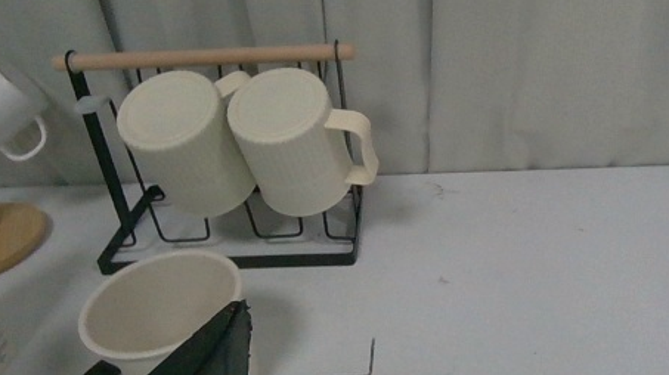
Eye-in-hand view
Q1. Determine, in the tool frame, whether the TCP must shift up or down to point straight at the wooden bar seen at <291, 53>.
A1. down

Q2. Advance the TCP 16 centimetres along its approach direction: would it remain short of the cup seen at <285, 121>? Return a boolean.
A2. True

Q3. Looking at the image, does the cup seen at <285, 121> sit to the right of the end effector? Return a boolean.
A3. False

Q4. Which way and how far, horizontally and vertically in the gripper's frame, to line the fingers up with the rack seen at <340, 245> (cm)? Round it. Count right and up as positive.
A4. (-8, -25)

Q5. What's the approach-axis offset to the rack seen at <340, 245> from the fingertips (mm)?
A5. 351

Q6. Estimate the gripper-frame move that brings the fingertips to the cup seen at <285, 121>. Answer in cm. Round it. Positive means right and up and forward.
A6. (-10, -11, 30)

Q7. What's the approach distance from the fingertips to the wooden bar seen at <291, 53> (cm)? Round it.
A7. 39

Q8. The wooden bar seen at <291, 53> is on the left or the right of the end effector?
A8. left

